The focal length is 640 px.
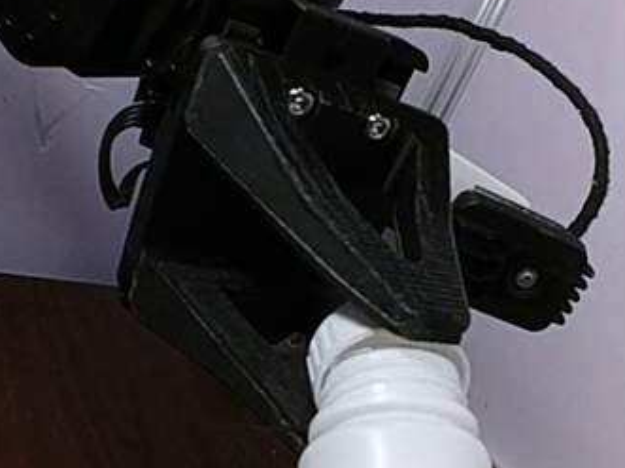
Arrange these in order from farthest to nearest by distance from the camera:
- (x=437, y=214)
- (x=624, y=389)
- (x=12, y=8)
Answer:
(x=624, y=389)
(x=12, y=8)
(x=437, y=214)

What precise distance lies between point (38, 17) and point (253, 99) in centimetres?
16.2

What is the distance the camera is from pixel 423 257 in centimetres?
12.0

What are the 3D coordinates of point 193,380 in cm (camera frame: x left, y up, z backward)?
(12.4, -14.9, -64.2)

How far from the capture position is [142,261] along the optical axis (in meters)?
0.162

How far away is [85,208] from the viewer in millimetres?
738

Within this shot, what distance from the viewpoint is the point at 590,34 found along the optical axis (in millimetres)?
747

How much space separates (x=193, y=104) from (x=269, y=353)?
0.191ft

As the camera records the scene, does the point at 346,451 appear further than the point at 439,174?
No

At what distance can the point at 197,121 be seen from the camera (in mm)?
142

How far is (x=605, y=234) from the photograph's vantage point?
2.278 feet

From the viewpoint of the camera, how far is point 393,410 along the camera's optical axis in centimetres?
9.6

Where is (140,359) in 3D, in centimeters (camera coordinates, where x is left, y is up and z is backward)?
(17.8, -12.7, -63.7)

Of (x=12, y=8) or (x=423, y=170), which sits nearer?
(x=423, y=170)

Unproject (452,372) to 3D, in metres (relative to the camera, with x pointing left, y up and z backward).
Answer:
(-0.023, -0.023, -0.104)

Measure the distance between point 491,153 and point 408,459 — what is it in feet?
2.645

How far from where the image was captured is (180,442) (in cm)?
54.7

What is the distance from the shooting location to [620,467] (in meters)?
0.621

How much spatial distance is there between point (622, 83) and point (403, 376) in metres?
0.732

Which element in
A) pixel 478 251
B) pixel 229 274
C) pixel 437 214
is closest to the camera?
pixel 437 214

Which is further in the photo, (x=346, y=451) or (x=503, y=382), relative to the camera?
(x=503, y=382)

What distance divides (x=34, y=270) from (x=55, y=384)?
0.243m

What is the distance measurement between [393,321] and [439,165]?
2.33 inches
